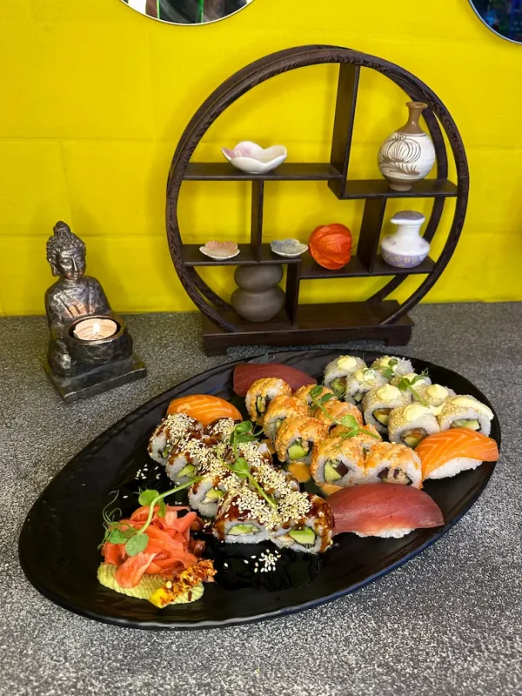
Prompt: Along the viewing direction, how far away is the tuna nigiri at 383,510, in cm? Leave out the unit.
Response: 56.0

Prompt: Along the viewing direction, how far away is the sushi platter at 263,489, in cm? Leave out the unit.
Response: 57.1

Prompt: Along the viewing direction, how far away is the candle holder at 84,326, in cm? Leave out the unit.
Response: 71.7

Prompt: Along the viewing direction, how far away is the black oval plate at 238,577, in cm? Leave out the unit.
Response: 54.3

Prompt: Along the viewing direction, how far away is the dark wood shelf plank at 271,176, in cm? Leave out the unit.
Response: 69.2

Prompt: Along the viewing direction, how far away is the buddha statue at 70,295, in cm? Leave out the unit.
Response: 71.2

